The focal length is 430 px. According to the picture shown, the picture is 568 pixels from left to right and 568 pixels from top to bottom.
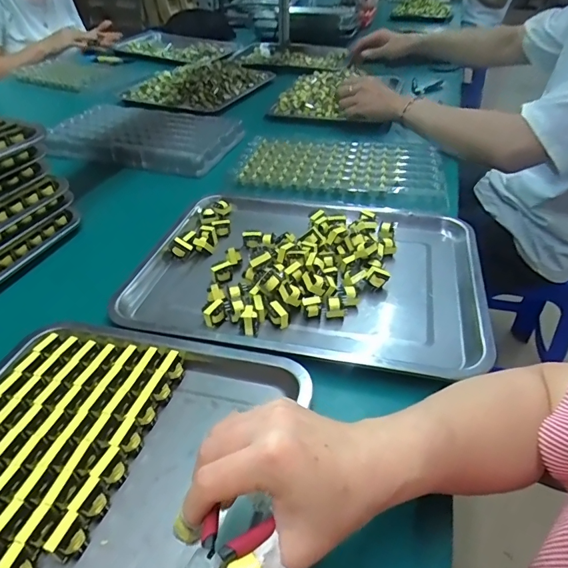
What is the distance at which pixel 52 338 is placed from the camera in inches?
16.28

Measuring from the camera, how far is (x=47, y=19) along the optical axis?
55.22 inches

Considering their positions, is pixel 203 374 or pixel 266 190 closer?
pixel 203 374

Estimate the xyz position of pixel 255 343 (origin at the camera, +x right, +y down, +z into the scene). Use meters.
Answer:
(-0.027, 0.056, 0.405)

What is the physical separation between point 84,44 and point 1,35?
22.9 centimetres

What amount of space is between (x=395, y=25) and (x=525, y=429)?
83.81 inches

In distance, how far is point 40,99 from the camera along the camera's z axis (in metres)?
1.186

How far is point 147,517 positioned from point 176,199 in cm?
48.7

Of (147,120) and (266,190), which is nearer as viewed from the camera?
(266,190)

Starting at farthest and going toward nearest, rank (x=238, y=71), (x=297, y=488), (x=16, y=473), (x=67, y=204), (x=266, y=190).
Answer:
1. (x=238, y=71)
2. (x=266, y=190)
3. (x=67, y=204)
4. (x=16, y=473)
5. (x=297, y=488)

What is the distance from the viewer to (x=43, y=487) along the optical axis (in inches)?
12.11

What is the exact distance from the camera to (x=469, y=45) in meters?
1.095

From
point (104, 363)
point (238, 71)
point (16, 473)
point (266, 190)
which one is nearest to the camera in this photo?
point (16, 473)

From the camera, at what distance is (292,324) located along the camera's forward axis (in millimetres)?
452

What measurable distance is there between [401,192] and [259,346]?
36.2 cm

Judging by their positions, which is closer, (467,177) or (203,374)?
(203,374)

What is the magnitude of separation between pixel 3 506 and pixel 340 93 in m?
0.877

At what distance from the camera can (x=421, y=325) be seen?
0.446m

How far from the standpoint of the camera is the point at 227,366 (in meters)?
0.401

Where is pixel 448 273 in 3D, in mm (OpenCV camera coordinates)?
(200, -13, 520)

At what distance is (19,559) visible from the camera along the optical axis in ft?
0.885

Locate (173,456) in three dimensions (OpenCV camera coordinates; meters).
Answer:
(-0.089, 0.138, 0.343)

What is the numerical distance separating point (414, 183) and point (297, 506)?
56.8cm
